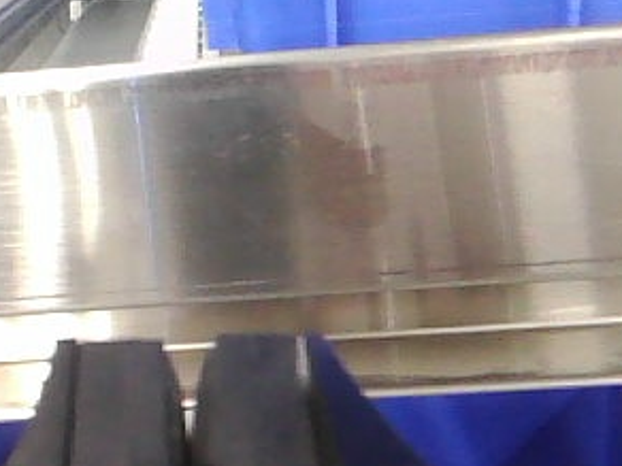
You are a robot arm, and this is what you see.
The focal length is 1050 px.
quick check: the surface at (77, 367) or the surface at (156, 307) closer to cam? the surface at (77, 367)
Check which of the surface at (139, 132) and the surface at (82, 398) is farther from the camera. the surface at (139, 132)
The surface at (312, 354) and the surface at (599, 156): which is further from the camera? the surface at (599, 156)
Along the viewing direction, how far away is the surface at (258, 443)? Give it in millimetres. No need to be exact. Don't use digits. ninety-six millimetres
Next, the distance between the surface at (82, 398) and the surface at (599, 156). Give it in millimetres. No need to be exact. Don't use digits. two hundred fifteen millimetres
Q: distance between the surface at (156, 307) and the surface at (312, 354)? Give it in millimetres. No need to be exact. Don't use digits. one hundred eighty-seven millimetres
